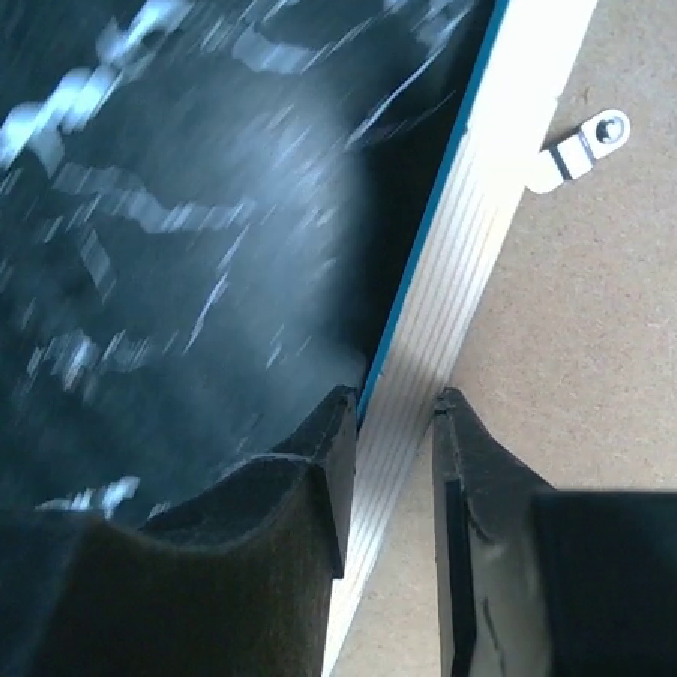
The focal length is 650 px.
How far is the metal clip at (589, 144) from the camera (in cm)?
13.3
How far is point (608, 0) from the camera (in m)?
0.129
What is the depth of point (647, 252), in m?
0.148
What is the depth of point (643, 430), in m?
0.168
